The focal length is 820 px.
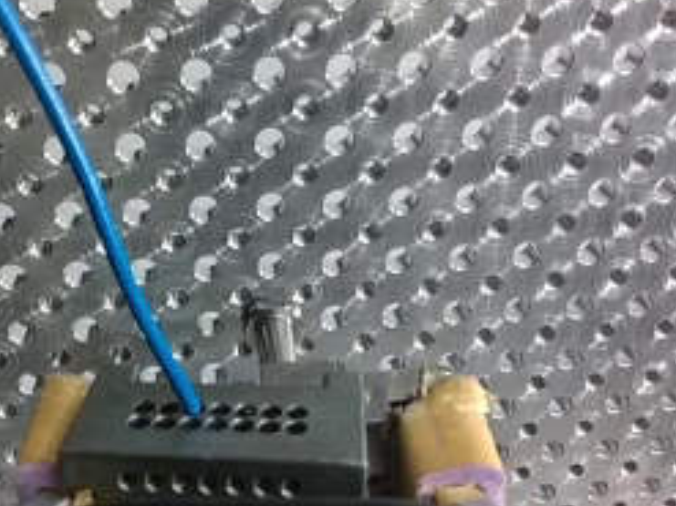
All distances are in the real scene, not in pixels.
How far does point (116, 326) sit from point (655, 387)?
18.5 cm

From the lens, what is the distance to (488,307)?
0.272 meters

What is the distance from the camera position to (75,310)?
0.251 meters

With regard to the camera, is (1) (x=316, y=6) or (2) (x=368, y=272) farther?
(2) (x=368, y=272)

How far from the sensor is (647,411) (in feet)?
0.986

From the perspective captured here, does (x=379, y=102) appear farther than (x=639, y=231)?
No

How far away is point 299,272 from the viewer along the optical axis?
0.257 metres

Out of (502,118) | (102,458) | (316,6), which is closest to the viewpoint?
(102,458)

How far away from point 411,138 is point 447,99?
14 millimetres

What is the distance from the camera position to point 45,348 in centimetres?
25.6

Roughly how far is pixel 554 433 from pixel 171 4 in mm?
195

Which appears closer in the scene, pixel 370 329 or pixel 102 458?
pixel 102 458

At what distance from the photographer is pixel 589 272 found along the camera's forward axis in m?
0.271

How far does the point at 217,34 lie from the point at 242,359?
10.5 centimetres

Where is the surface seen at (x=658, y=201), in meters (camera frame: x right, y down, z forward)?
(0.096, -0.015, 0.263)

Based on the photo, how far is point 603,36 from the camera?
0.237 meters

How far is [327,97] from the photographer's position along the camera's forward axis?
0.233 meters

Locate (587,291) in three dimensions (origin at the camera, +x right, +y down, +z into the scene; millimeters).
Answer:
(79, 13, 274)

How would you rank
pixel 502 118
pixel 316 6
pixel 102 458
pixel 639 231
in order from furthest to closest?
pixel 639 231
pixel 502 118
pixel 316 6
pixel 102 458

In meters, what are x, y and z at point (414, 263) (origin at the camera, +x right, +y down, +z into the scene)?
(0.024, 0.003, 0.261)

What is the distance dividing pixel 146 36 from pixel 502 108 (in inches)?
3.99

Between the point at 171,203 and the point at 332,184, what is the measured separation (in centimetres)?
4.8

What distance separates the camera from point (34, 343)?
0.255 metres
